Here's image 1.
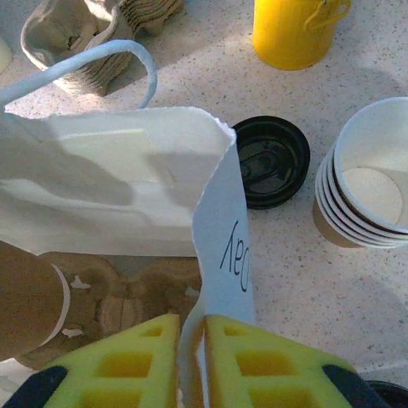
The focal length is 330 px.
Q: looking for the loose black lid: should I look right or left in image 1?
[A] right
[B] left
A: A
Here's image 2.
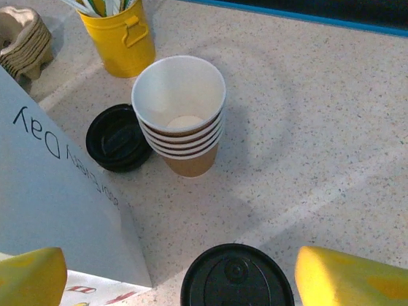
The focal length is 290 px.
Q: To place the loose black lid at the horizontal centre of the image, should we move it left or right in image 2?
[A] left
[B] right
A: B
